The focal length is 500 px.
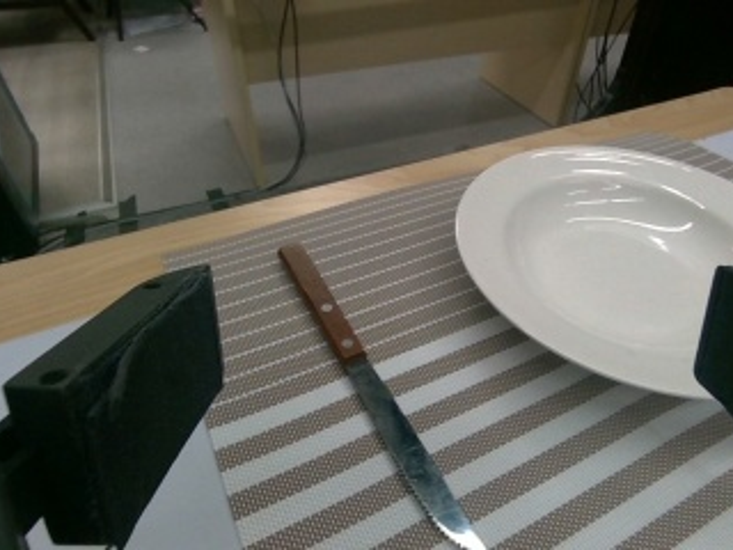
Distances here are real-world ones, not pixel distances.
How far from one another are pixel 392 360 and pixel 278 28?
4.287 ft

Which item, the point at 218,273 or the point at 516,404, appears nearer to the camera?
the point at 516,404

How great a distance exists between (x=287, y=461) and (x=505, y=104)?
6.731 feet

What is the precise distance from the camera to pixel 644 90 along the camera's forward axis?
1.324 metres

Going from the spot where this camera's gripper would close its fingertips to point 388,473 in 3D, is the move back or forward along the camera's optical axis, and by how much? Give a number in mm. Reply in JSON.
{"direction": "forward", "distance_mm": 106}

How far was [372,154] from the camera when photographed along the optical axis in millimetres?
1745

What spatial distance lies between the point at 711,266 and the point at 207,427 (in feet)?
0.984

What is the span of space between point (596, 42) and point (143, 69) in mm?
1962

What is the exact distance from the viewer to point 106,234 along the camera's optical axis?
1284 mm

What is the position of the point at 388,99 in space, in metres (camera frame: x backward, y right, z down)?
(-2.053, 0.093, -0.724)

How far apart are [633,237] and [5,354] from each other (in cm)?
37.5

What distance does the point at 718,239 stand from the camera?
11.66 inches

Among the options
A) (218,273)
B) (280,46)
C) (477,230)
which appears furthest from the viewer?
(280,46)

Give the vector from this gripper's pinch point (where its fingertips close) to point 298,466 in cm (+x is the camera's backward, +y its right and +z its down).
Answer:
(-11.0, -4.8, 8.2)

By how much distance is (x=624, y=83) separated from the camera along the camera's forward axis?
138.9 centimetres

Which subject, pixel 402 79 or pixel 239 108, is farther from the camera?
pixel 402 79

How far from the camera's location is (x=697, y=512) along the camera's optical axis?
19.8 cm

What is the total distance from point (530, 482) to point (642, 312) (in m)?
0.125

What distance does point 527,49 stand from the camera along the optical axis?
1.868m

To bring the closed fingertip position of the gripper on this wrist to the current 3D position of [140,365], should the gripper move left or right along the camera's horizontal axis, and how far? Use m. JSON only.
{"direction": "left", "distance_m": 0.050}

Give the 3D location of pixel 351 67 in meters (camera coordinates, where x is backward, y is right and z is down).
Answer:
(-1.492, -0.042, -0.620)

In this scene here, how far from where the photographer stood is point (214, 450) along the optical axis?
227 mm

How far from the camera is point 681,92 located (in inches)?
47.41

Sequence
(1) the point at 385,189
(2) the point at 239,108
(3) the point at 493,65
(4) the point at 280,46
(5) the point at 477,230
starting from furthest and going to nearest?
1. (3) the point at 493,65
2. (2) the point at 239,108
3. (4) the point at 280,46
4. (1) the point at 385,189
5. (5) the point at 477,230

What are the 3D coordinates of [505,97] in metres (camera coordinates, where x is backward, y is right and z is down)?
(-2.059, 0.587, -0.751)

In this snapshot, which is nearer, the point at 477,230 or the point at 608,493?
the point at 608,493

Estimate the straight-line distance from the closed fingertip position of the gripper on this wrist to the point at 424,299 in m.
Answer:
0.185
